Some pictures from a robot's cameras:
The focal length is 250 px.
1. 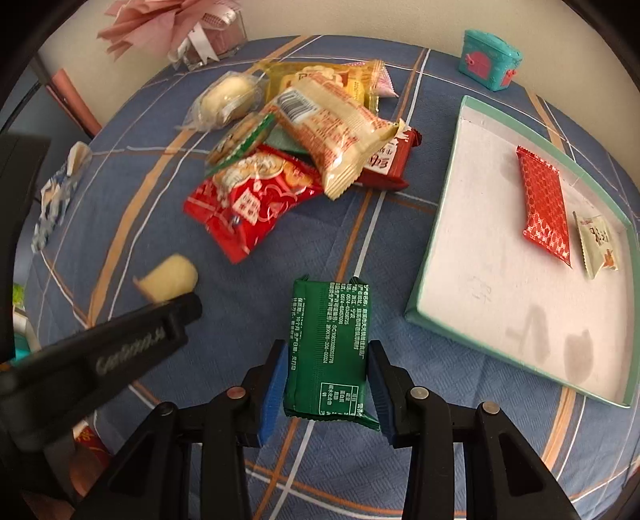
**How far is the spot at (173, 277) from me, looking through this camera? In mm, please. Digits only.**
137

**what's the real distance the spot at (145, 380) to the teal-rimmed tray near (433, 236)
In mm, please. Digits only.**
221

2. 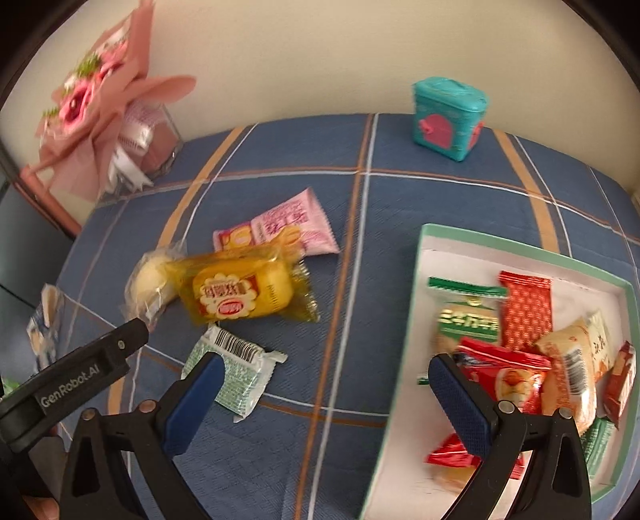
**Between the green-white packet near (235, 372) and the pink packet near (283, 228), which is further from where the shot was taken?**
pink packet

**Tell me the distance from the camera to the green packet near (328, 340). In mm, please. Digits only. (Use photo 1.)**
114

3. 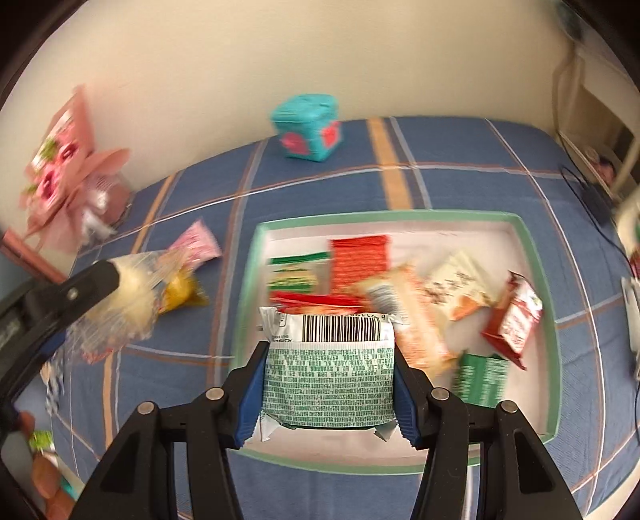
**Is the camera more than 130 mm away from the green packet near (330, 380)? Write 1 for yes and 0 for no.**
0

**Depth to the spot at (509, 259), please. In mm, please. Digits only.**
210

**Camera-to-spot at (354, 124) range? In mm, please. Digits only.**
367

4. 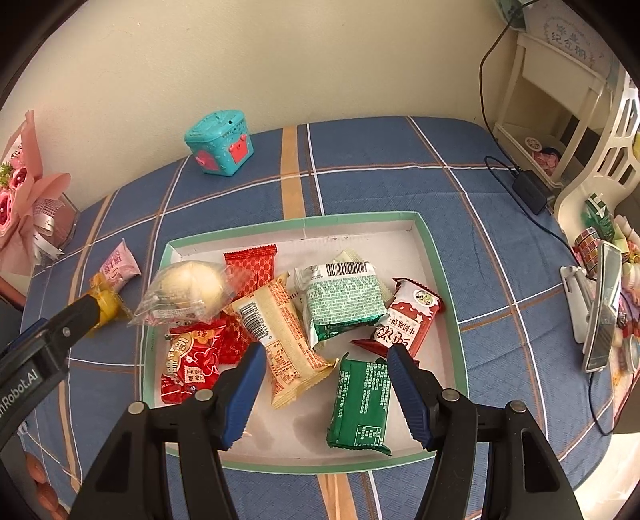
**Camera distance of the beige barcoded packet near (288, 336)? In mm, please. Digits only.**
177

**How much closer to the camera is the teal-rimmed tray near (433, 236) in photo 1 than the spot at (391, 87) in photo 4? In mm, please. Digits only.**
224

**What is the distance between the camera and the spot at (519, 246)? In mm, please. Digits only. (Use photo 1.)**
144

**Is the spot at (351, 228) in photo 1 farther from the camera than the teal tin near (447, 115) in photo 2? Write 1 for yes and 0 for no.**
0

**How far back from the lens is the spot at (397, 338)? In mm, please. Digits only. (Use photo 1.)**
138

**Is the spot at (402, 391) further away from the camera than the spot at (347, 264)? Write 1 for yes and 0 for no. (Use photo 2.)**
0

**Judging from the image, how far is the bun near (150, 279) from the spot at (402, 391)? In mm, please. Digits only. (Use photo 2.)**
220

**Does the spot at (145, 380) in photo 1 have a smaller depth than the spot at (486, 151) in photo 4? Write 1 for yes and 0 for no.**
1

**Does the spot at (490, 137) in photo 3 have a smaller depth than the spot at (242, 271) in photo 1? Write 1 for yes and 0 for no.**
0

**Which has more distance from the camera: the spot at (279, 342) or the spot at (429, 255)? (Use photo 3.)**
spot at (429, 255)

